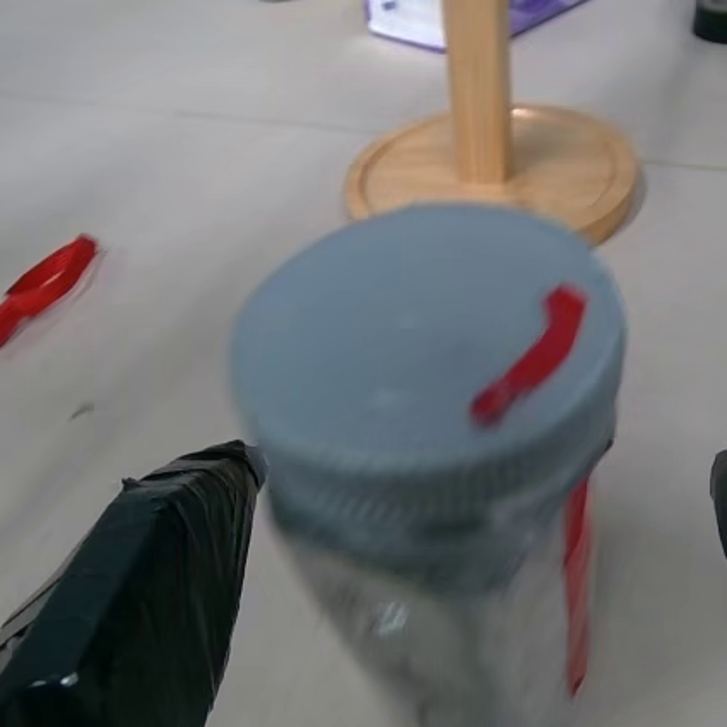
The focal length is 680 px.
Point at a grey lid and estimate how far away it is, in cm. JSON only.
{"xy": [366, 346], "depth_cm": 8.3}
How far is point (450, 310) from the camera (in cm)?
8.6
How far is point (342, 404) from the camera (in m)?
0.077
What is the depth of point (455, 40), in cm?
24.2
